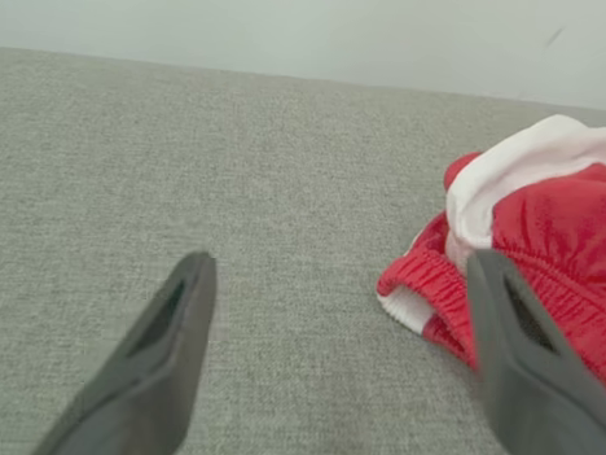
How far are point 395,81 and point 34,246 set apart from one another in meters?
0.377

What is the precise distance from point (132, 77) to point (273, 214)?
0.466 ft

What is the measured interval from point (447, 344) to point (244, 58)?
14.52 inches

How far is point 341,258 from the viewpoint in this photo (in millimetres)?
206

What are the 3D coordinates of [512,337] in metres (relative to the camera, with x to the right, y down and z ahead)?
(0.028, 0.015, 0.084)

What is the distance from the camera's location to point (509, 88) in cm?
52.5

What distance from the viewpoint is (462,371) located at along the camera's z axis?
17.4 cm

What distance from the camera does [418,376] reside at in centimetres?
17.2

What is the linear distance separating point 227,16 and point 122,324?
35.4 centimetres

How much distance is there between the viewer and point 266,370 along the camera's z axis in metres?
0.168

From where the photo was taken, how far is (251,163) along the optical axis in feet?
0.818

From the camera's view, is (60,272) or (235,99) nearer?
(60,272)

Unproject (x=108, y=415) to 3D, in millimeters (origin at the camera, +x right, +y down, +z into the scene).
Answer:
(-22, 22, 74)

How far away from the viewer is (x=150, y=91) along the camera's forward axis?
0.304 meters

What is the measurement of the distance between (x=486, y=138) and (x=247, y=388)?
0.629 ft

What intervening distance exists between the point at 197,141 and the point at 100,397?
192 millimetres

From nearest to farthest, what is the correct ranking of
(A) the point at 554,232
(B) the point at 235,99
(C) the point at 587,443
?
(C) the point at 587,443
(A) the point at 554,232
(B) the point at 235,99

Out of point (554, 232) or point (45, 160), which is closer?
point (554, 232)

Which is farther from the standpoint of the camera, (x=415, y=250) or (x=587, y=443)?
(x=415, y=250)

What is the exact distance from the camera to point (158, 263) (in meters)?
0.196

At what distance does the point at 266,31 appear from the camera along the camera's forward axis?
48.4cm

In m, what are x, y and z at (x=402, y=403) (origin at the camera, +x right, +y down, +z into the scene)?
(0.025, 0.045, 0.164)

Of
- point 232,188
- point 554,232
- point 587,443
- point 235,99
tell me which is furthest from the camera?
point 235,99
